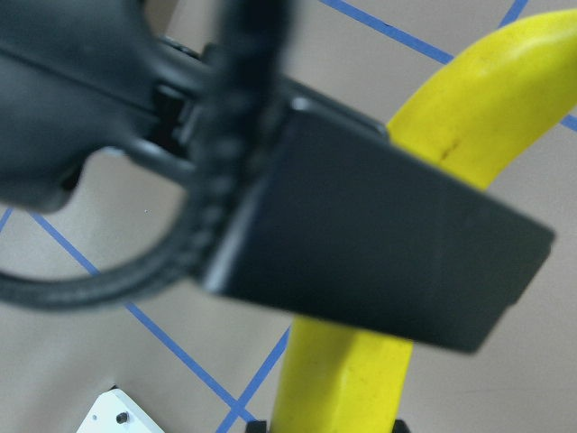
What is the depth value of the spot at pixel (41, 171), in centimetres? 7.3
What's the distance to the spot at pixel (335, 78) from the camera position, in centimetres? 41.5
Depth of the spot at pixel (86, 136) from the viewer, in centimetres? 7.1
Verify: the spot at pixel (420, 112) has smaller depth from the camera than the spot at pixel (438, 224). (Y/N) N.
